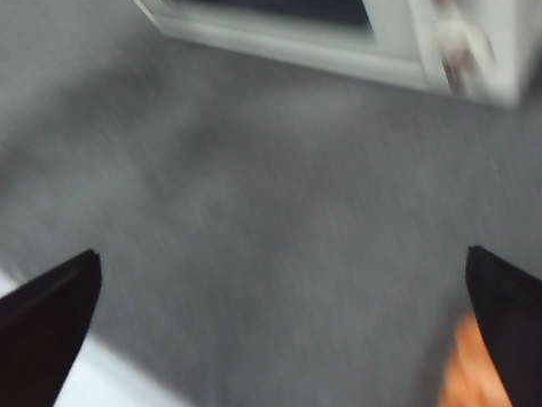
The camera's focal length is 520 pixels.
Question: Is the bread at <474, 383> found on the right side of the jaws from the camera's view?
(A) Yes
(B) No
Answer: A

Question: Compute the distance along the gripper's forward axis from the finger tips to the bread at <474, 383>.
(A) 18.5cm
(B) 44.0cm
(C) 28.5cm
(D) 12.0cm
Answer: D

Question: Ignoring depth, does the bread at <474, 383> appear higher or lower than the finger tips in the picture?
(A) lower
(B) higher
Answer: A

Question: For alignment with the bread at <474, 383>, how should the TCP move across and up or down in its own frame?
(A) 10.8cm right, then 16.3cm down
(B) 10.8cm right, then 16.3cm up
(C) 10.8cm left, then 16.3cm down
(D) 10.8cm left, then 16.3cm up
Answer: A

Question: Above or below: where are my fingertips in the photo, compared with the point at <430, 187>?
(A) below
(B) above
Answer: A

